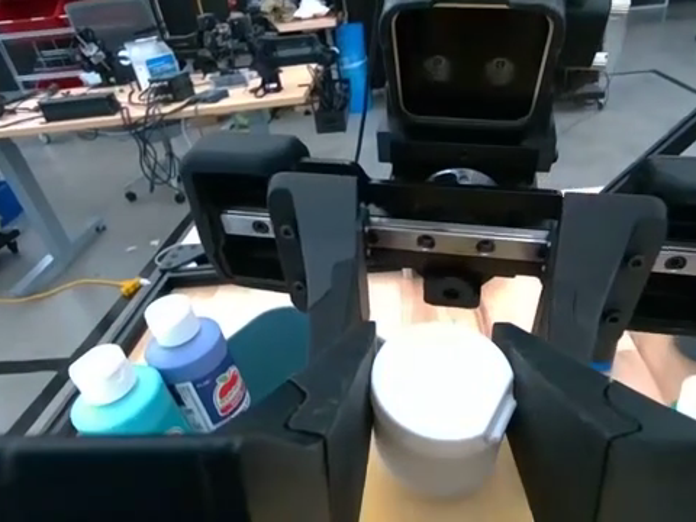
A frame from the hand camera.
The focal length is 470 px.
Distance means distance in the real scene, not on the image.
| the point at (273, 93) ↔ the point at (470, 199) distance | 182.7 cm. |
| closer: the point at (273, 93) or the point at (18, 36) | The point at (273, 93). |
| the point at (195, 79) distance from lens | 211.0 cm. |
